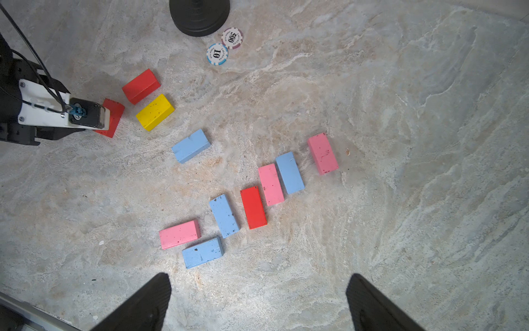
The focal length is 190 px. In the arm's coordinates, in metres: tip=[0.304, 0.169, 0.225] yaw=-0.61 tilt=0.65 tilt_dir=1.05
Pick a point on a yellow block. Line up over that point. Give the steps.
Yellow block: at (155, 112)
Going straight down, the gripper lands at: (265, 233)
Offset right in the picture: about -0.195 m
Offset up in the picture: about 0.191 m
Picture right, in the arm's axes = (cos(yaw), sin(yaw)) = (cos(-0.61), sin(-0.61)) = (0.820, -0.573)
Picture up, in the arm's axes = (-sin(yaw), cos(yaw)) = (0.573, 0.820)
Move = offset right * picture right + offset up * picture up = -0.195 * (0.820, -0.573) + 0.191 * (0.573, 0.820) = (-0.050, 0.268) m
Goal = tip + move = (0.304, 0.169) + (-0.050, 0.268) = (0.254, 0.437) m
Distance to move = sqrt((-0.050)^2 + 0.268^2) = 0.273 m
Lined up already (within 0.02 m)? 0.273 >= 0.02, so no
